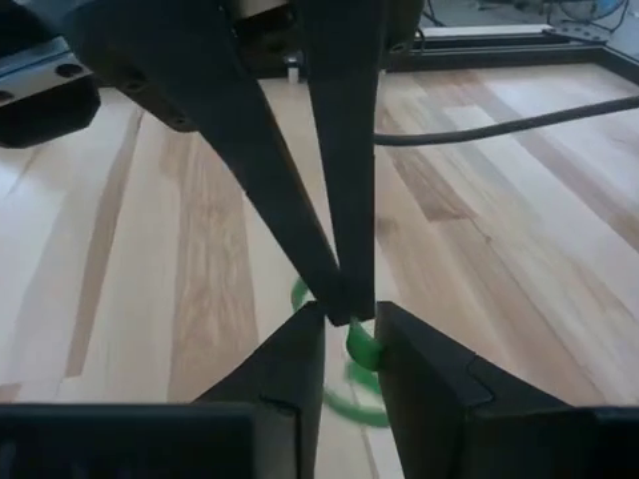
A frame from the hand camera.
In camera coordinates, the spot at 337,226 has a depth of 0.093 m.
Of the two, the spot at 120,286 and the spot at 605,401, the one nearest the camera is the spot at 605,401.
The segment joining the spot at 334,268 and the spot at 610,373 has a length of 0.214 m.
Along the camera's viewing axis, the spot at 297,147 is 0.396 m out.
